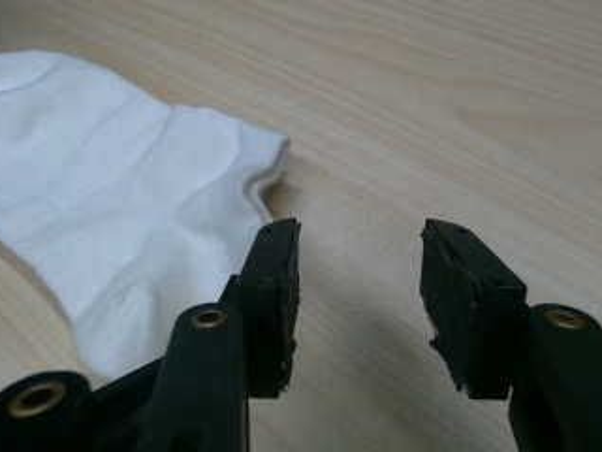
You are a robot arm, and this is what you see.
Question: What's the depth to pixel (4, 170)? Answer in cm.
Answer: about 16.8 cm

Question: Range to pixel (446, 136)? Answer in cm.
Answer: about 15.8 cm

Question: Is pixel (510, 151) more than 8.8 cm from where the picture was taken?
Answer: yes

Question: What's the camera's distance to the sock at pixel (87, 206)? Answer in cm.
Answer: about 15.8 cm

